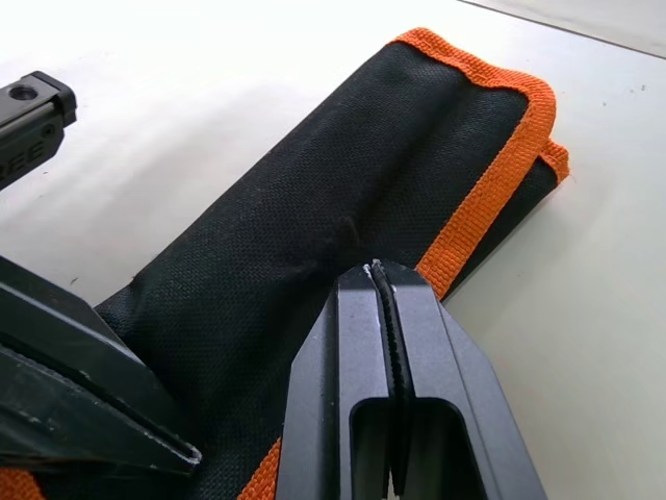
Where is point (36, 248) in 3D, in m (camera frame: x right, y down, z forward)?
(-0.103, 0.000, 0.141)

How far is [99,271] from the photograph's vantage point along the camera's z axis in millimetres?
131

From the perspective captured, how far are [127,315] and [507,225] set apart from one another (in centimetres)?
10.7

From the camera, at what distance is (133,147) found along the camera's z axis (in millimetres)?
164

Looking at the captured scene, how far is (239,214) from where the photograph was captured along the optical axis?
4.45 inches

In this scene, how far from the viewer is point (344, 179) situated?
4.66 inches

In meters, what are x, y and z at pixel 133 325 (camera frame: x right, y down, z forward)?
(-0.049, 0.019, 0.100)

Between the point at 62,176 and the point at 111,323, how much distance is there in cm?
9.0

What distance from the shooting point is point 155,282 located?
4.15 inches

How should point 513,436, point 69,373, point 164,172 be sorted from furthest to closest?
point 164,172 → point 69,373 → point 513,436

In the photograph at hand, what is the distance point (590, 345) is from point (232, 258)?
0.094m

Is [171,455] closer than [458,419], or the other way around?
[458,419]

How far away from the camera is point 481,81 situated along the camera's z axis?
0.464 feet

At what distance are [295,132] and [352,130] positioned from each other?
0.019m

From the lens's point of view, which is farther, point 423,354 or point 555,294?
point 555,294

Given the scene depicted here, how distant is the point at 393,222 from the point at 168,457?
0.259 feet

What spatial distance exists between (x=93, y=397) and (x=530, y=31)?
205 mm

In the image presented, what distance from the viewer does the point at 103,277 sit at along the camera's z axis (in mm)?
129

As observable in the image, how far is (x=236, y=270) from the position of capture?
4.06 inches

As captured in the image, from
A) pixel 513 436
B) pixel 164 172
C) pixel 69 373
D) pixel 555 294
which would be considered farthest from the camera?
pixel 164 172

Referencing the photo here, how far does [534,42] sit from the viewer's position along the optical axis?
0.558 ft

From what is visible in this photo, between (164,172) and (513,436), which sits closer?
(513,436)

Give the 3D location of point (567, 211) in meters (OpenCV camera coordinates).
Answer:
(0.071, -0.011, 0.123)
